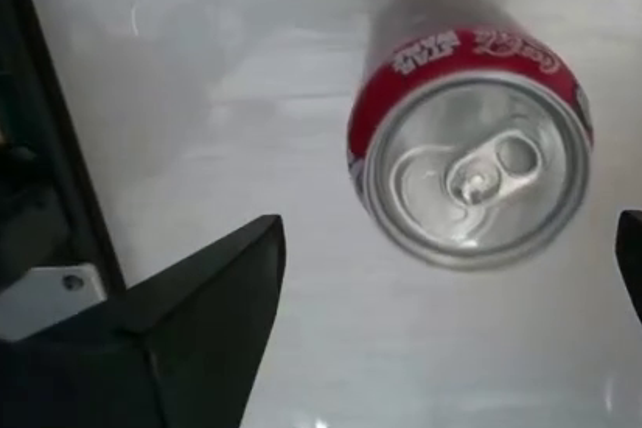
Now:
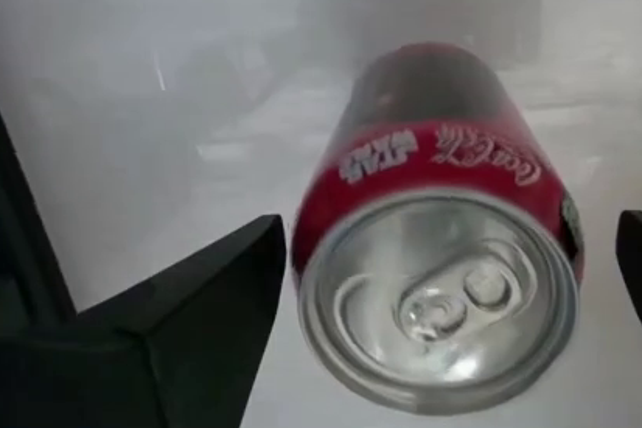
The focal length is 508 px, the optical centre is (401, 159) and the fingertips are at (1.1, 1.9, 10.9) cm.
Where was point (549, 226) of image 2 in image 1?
[569, 103]
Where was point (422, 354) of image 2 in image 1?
[461, 218]
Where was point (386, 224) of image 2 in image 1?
[434, 105]
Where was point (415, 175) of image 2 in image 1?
[460, 63]
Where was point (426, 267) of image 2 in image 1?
[466, 141]
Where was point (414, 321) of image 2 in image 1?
[457, 187]
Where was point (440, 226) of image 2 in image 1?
[478, 106]
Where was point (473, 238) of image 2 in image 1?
[503, 117]
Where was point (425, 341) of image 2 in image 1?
[465, 205]
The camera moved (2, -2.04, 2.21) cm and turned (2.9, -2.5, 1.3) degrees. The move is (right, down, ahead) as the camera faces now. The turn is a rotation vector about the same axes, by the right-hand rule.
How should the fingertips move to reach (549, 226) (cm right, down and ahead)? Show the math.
Same point in image 1: (569, 103)
Lens distortion: small
Without the rotation = (569, 103) rotated by (-2.9, 2.5, -1.3) degrees = (592, 124)
Disparity in y = 124 - 226 = -102 px
Pixels from centre = 124 - 159 = -35 px
Depth = (focal length * move down - pixels from centre * move ahead) / disparity = (508 * (-2.04) - (-35) * 2.21) / (-102) = (-1036.32 - (-77.35)) / (-102) = -958.97 / (-102) = 9.4 cm
Right of the camera = (x - centre x) * depth / focal length = (549 - 401) * 9.4 / 508 = 2.7 cm
Down from the camera = (y - centre y) * depth / focal length = (226 - 159) * 9.4 / 508 = 1.2 cm
From the fingertips = (right, down, depth) - fingertips = (2.7, 1.2, 9.4) - (1.1, 1.9, 10.9) = (1.6, -0.7, -1.5) cm
Between the fingers? maybe
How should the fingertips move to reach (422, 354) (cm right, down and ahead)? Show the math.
Same point in image 1: (461, 218)
Lens distortion: small
Without the rotation = (461, 218) rotated by (-2.9, 2.5, -1.3) degrees = (486, 243)
Disparity in y = 243 - 354 = -111 px
Pixels from centre = 243 - 159 = 84 px
Depth = (focal length * move down - pixels from centre * move ahead) / disparity = (508 * (-2.04) - 84 * 2.21) / (-111) = (-1036.32 - 185.64) / (-111) = -1221.96 / (-111) = 11.0 cm
Right of the camera = (x - centre x) * depth / focal length = (422 - 401) * 11.0 / 508 = 0.5 cm
Down from the camera = (y - centre y) * depth / focal length = (354 - 159) * 11.0 / 508 = 4.2 cm
From the fingertips = (right, down, depth) - fingertips = (0.5, 4.2, 11.0) - (1.1, 1.9, 10.9) = (-0.6, 2.3, 0.1) cm
Between the fingers? no
